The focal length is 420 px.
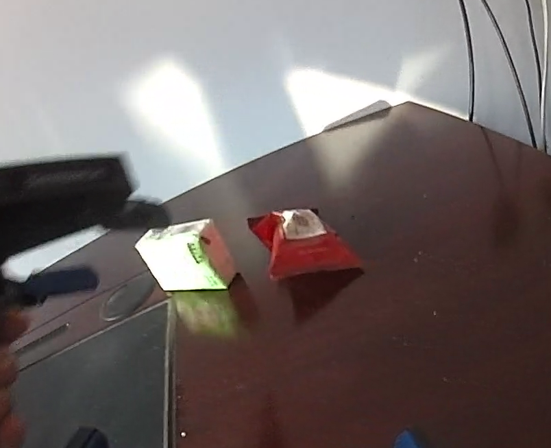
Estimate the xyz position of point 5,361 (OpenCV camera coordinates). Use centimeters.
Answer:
(-10.8, 5.0, 13.7)

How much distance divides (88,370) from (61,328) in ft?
0.35

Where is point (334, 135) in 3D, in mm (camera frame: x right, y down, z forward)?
(78, -120, 551)

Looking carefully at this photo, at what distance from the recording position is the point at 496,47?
0.56 metres

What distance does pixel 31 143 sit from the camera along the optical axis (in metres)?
0.50

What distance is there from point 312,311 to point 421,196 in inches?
5.77

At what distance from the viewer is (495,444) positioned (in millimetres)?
139

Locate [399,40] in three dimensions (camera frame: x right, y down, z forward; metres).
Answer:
(0.175, -0.270, 0.546)

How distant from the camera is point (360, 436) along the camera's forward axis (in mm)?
168

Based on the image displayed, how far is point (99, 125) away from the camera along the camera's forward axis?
518 millimetres

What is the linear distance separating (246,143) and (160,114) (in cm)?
12.1

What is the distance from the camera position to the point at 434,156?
395 mm

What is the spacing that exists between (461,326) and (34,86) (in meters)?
0.55

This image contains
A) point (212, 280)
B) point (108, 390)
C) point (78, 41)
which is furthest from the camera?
point (78, 41)

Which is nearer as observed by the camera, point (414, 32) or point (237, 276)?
point (237, 276)

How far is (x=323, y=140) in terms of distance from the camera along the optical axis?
21.54 inches

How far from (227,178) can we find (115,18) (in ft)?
0.87

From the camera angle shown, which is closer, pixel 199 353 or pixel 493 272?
pixel 493 272

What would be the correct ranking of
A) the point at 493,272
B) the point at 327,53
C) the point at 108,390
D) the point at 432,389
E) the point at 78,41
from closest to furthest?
the point at 432,389 < the point at 493,272 < the point at 108,390 < the point at 78,41 < the point at 327,53

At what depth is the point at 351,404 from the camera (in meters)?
0.19

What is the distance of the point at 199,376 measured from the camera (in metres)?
0.24

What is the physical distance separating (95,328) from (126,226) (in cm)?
18.2

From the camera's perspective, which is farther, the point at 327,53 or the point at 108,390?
the point at 327,53
